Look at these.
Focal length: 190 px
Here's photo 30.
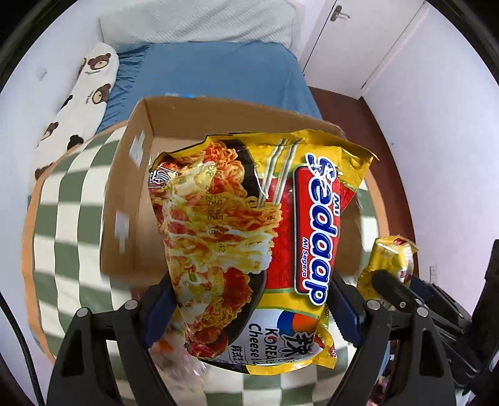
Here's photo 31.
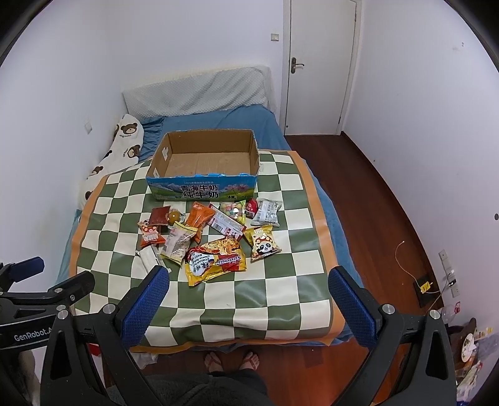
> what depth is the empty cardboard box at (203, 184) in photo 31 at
53.8 centimetres
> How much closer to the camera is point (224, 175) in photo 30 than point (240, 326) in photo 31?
29.9 centimetres
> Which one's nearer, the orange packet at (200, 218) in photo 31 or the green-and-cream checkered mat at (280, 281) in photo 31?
the green-and-cream checkered mat
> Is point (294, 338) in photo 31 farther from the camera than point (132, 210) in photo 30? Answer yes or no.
yes
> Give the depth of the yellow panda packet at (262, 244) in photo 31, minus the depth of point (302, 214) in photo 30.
41.6 centimetres
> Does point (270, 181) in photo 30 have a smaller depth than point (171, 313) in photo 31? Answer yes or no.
yes
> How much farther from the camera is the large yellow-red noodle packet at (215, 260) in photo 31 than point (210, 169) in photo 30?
38.5 centimetres
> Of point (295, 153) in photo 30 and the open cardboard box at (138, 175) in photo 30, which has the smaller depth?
point (295, 153) in photo 30
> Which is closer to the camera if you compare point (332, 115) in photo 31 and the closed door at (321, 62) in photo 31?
the closed door at (321, 62) in photo 31
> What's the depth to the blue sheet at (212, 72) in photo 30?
80.2 centimetres
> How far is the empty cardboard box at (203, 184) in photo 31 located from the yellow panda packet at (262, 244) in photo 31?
23.4 centimetres
